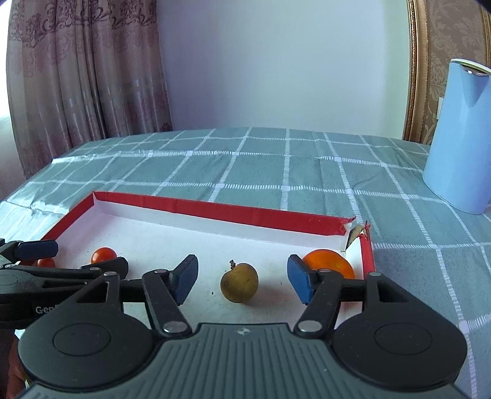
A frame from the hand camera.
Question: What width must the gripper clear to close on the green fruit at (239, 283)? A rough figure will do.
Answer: ~1 inch

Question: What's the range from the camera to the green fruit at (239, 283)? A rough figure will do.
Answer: ~6 inches

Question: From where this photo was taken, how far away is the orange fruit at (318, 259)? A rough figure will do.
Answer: ~6 inches

